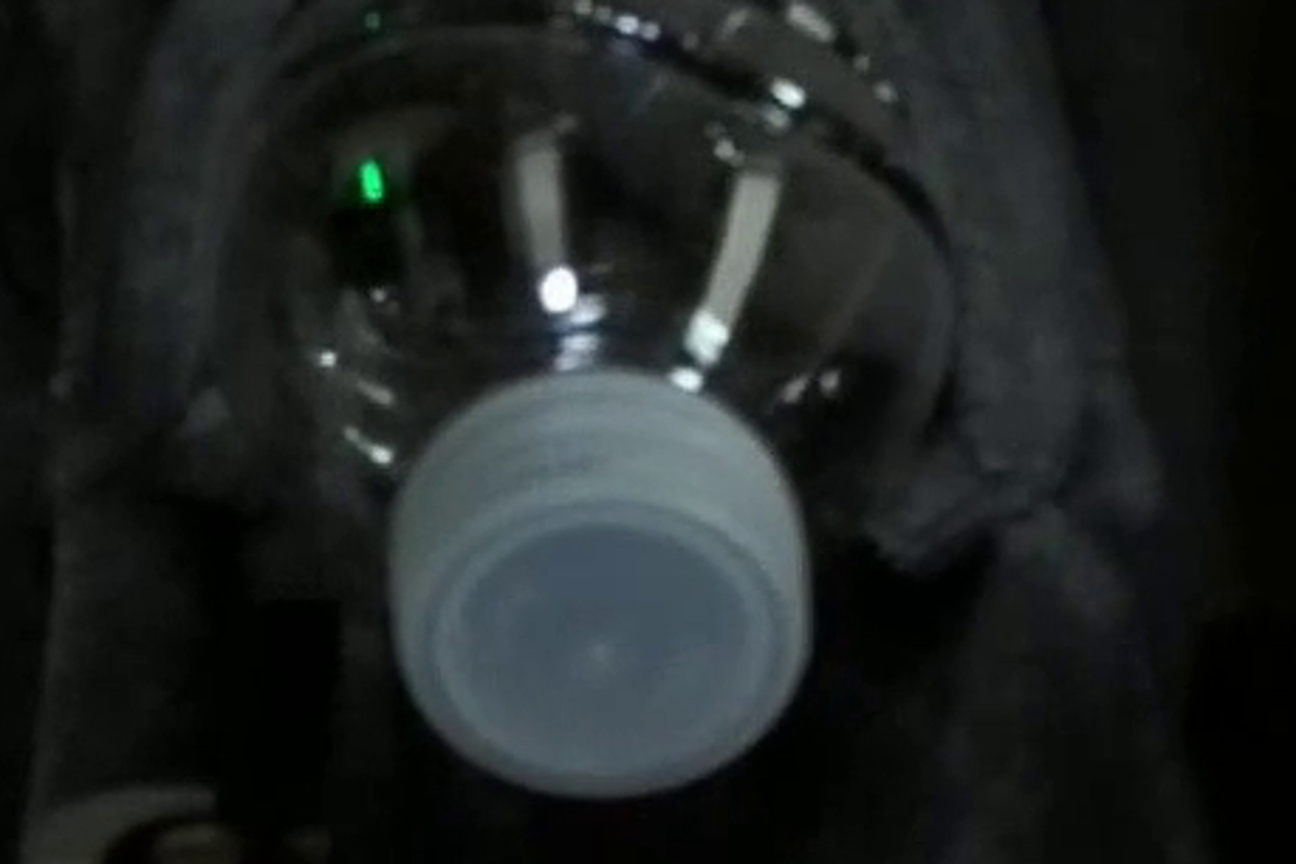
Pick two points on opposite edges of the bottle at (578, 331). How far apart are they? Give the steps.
Physical size ≈ 5.3 cm
Edge pixels: (286, 426), (923, 221)
Size in the image = √((923 - 286)² + (426 - 221)²) = 669 px
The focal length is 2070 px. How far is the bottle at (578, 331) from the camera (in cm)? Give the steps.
Distance = focal length · physical size / size in the image = 2070 · 5.3 / 669 = 16.4 cm
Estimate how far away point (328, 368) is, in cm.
16.9
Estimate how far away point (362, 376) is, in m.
0.17
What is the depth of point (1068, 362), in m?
0.17
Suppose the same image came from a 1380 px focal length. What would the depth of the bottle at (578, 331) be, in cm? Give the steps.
Distance = focal length · physical size / size in the image = 1380 · 5.3 / 669 = 10.9 cm
